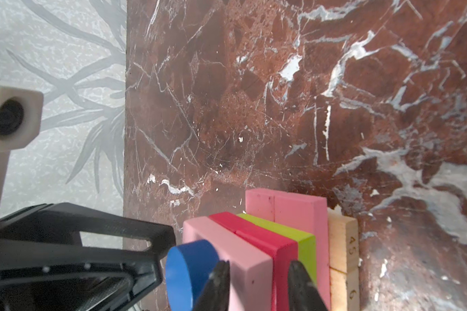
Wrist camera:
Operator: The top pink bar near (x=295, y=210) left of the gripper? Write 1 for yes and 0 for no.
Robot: 0
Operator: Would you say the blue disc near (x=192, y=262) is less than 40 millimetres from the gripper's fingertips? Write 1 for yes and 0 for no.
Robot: 1
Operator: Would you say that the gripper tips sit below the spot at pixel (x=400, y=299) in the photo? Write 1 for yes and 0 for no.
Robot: 0
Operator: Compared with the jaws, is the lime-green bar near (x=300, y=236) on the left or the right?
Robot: right
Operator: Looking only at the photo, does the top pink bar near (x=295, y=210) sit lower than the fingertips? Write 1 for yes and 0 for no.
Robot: 0
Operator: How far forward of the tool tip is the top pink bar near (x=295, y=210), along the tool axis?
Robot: 39 millimetres
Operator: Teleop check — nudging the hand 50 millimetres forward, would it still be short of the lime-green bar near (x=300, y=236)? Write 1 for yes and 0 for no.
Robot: 0
